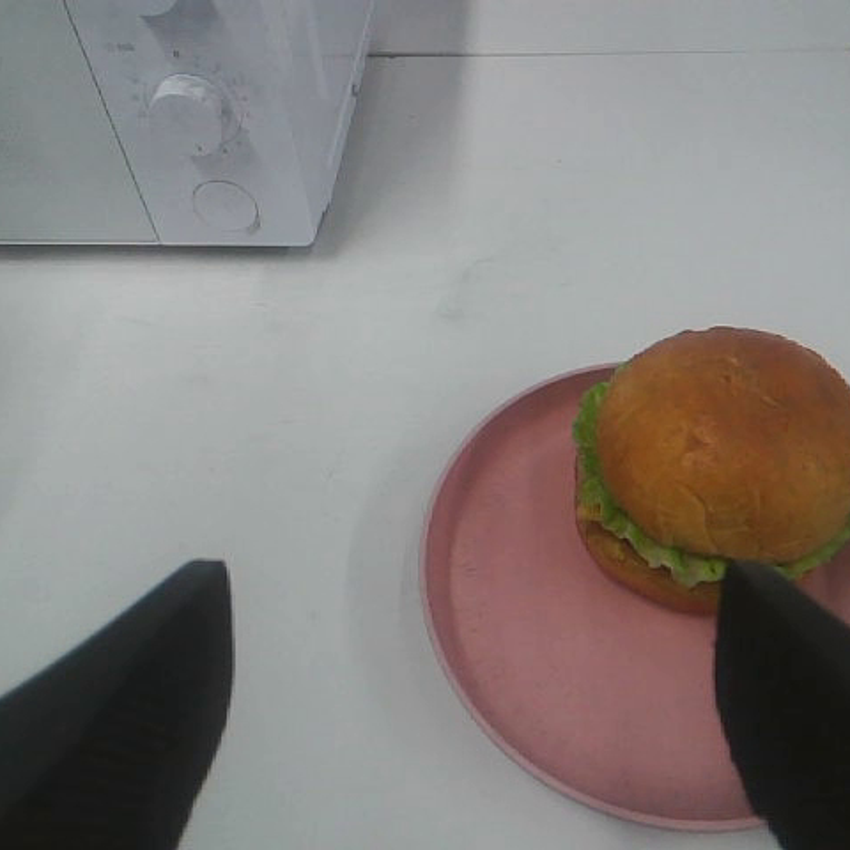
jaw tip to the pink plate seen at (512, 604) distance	27 cm
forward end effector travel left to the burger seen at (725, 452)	17 cm
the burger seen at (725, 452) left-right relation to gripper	right
